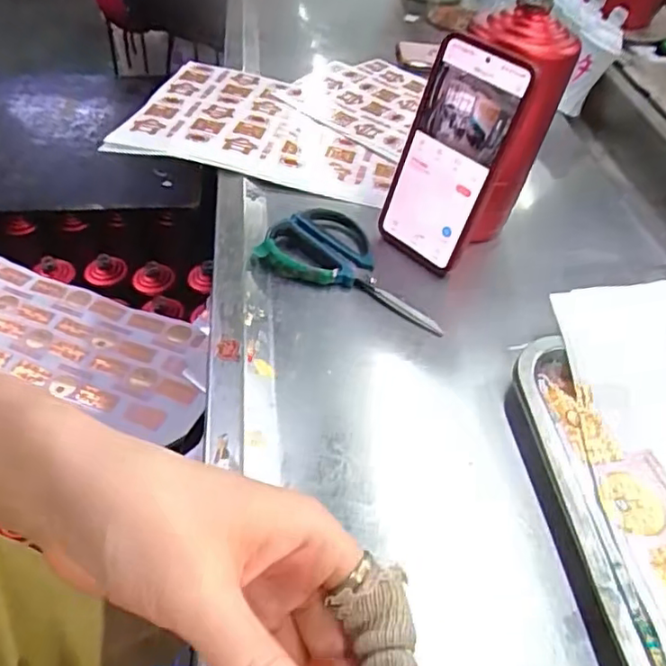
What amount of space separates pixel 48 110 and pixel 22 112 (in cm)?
5.7

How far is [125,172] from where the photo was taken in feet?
4.08

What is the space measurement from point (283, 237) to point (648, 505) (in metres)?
0.33

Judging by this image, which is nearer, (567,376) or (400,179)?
(567,376)

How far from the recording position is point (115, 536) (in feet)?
0.59

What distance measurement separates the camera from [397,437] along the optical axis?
387 mm

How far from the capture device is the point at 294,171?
585mm

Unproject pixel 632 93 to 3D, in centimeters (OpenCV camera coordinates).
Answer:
(38.1, -30.6, 78.6)

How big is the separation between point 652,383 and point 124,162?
1123 millimetres

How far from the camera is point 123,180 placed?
124.5cm

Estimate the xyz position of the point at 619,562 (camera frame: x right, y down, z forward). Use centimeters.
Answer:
(16.3, 13.1, 34.8)

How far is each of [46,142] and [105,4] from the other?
45.7cm

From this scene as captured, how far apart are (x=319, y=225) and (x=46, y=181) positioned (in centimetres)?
92.5

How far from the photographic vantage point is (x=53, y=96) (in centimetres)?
141.0

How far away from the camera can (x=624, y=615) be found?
31.0 centimetres

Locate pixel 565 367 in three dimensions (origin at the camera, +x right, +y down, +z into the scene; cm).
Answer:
(16.5, 2.5, 43.3)

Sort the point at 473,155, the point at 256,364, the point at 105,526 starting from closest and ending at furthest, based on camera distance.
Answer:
1. the point at 105,526
2. the point at 256,364
3. the point at 473,155

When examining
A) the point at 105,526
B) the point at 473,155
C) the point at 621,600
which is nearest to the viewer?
the point at 105,526

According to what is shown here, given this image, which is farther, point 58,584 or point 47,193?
point 47,193

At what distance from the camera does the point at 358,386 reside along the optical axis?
414mm

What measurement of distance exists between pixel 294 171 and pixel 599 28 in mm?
461

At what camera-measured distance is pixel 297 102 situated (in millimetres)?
687

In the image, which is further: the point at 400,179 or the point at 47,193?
the point at 47,193
